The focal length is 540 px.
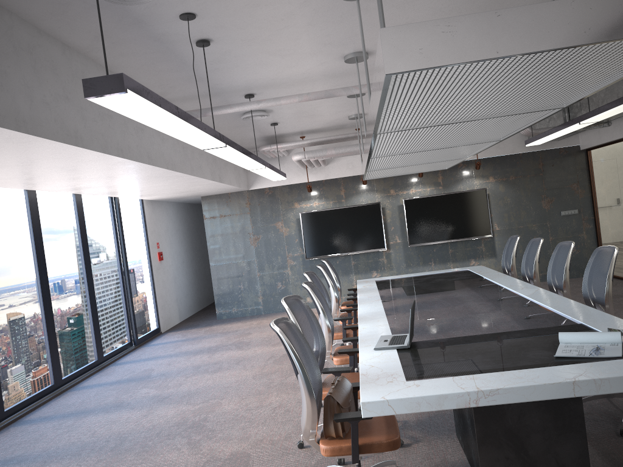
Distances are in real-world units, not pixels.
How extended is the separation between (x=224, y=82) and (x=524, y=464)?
4572 millimetres

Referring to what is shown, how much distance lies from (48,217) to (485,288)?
18.4 feet

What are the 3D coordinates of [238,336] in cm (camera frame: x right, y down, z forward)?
(-121, 171, 897)

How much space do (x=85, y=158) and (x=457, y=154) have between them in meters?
4.14

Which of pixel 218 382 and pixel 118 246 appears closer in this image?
pixel 218 382

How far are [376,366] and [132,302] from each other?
263 inches

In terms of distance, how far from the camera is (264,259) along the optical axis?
10.9 meters

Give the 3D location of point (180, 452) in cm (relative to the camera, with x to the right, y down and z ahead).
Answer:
(-107, 179, 441)

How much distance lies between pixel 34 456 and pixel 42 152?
267cm

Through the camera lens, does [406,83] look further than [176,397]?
No

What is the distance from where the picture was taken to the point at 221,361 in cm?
738

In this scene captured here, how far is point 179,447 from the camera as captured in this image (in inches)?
177

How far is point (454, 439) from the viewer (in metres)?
3.97

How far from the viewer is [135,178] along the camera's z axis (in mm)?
6623

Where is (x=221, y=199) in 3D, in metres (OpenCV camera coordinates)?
(-1.82, -0.70, 10.96)

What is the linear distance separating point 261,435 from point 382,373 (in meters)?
1.73

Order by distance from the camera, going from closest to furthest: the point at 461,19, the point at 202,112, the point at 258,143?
the point at 461,19 → the point at 202,112 → the point at 258,143

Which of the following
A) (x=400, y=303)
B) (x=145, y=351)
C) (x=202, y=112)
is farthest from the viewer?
(x=145, y=351)

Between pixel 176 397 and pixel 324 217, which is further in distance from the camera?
pixel 324 217

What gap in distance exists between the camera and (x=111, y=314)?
855cm

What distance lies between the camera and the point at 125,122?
515 cm

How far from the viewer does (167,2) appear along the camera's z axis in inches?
146

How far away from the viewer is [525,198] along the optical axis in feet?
34.4
